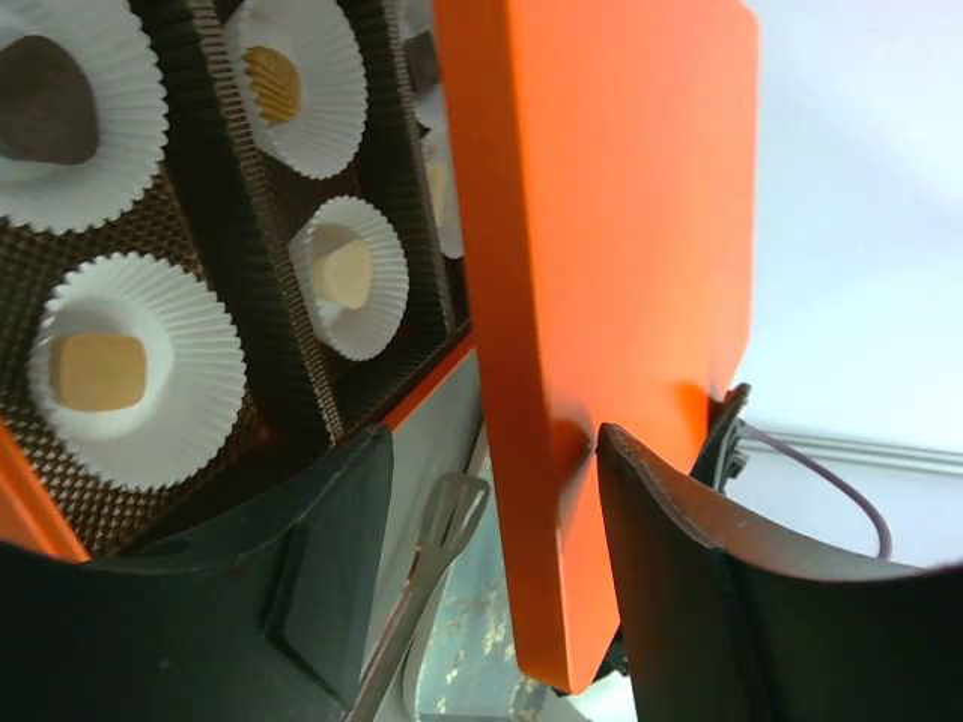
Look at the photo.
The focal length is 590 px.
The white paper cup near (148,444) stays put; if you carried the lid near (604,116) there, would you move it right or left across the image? Left.
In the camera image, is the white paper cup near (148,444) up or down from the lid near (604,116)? Down.
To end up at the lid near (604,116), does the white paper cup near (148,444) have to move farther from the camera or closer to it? Closer.
